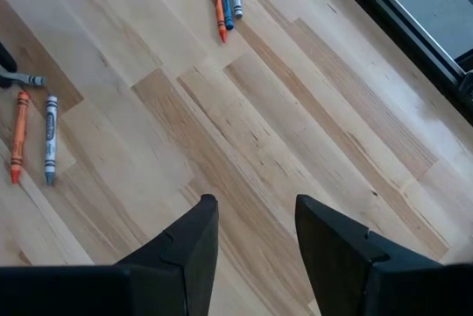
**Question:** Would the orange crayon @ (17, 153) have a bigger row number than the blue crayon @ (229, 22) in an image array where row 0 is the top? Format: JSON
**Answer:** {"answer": "yes"}

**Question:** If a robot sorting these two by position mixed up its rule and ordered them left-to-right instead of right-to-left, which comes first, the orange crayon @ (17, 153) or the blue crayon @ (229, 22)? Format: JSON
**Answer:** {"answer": "the orange crayon"}

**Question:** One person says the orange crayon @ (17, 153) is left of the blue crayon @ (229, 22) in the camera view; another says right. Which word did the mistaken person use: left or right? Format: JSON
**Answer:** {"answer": "right"}

